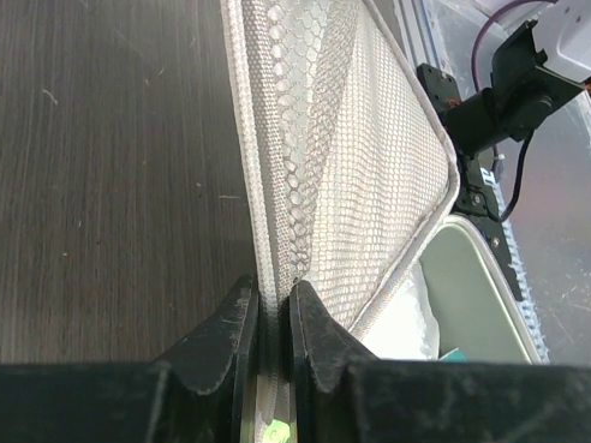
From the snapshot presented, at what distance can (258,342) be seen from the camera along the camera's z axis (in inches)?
4.81

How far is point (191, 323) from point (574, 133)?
0.828 meters

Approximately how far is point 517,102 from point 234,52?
0.418 meters

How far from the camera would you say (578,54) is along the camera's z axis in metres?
0.426

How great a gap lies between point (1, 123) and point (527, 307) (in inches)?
21.47

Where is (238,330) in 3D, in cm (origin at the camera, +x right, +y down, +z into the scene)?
(-1.2, 2.3, 9.8)

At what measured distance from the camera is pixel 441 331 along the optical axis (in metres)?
0.388

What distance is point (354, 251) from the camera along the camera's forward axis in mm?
210

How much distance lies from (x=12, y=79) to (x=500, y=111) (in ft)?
1.431

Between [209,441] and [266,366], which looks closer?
[209,441]

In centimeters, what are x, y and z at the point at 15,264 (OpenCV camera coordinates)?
(-15.4, 2.4, 25.0)

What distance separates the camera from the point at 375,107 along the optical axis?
0.262m

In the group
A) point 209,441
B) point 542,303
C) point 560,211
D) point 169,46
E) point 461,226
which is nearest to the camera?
point 209,441

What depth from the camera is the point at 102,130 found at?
0.311m

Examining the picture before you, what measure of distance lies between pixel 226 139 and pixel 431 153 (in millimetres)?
158

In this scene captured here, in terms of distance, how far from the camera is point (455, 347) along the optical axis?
38.3cm

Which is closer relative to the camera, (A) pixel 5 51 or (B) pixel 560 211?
(A) pixel 5 51

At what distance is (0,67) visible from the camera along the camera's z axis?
0.285 metres

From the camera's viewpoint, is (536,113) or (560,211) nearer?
(536,113)

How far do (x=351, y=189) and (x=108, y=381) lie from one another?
0.626 ft

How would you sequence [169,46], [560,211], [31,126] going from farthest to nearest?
[560,211], [169,46], [31,126]

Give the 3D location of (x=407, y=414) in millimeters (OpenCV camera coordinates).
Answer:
(8, 14, 33)

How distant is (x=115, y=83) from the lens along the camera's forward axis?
33.1 cm
